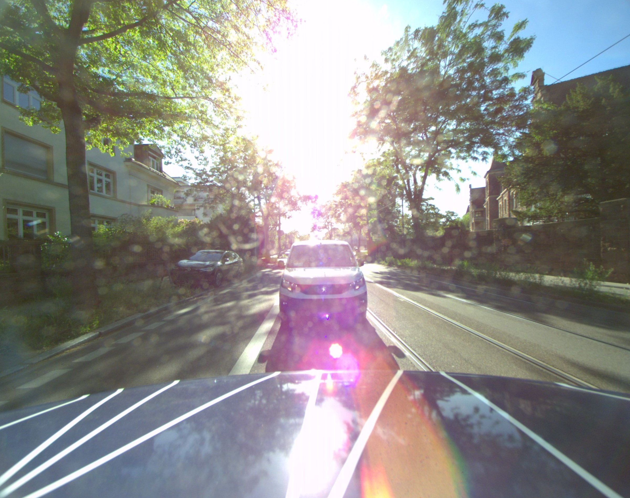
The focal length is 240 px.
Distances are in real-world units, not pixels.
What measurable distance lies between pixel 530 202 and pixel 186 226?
27795mm

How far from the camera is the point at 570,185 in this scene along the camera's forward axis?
11795mm

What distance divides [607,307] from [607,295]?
191cm

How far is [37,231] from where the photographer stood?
1238 centimetres

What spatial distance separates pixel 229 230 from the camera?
2762cm

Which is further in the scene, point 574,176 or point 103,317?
point 574,176

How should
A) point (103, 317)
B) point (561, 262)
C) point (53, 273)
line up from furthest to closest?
point (561, 262), point (53, 273), point (103, 317)

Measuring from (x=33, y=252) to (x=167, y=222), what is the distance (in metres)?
12.3

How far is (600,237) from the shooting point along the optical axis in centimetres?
827

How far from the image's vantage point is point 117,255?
34.1ft

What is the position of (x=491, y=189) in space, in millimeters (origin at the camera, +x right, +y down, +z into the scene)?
(40979, -13669, 54416)

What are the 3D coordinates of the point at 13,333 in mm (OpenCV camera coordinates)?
(-5709, 1603, 4645)

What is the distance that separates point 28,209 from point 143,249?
4.94 meters

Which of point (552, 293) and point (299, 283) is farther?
point (552, 293)

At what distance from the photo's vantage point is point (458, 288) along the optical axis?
31.3ft

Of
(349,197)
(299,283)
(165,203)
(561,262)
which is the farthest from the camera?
(349,197)

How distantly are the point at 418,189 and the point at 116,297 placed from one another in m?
14.8

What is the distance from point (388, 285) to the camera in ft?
34.2

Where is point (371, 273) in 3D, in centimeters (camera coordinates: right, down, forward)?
(371, 157, 1542)

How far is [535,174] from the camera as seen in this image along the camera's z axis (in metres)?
12.7

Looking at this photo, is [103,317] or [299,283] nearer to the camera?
[299,283]

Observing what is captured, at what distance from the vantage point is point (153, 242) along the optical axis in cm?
1400

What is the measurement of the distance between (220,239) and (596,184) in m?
30.0
